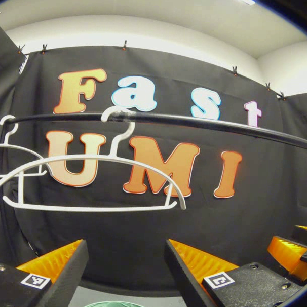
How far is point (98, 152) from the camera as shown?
0.692 meters

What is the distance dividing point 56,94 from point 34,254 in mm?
1136

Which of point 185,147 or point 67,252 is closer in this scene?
point 67,252

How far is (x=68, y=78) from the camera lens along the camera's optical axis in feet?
2.205

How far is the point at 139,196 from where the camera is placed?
2.371 ft

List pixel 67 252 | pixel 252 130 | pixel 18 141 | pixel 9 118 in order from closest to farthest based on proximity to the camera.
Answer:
pixel 67 252, pixel 252 130, pixel 9 118, pixel 18 141

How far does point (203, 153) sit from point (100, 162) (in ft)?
1.586

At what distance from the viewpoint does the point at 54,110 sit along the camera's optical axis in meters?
0.657

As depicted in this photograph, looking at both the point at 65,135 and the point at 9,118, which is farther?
the point at 65,135

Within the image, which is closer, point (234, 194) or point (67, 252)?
point (67, 252)

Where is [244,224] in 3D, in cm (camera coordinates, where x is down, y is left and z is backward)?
(44.0, -55.0, -74.3)

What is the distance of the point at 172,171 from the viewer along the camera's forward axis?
0.737 meters

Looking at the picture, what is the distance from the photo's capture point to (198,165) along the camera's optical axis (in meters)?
0.758

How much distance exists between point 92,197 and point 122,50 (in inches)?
36.02

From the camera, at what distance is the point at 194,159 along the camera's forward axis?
75.9cm

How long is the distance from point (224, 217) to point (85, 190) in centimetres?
73.7

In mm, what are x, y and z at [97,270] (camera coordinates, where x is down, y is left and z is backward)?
(820, 317, -708)

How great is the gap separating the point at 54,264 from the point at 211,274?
11.1 cm

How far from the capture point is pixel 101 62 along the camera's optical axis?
0.708 metres

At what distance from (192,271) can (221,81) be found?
0.996 meters

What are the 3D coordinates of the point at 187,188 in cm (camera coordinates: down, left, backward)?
(18.8, -16.5, -75.0)

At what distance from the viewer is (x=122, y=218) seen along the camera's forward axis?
28.54 inches

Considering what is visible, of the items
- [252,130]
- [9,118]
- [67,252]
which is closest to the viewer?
[67,252]
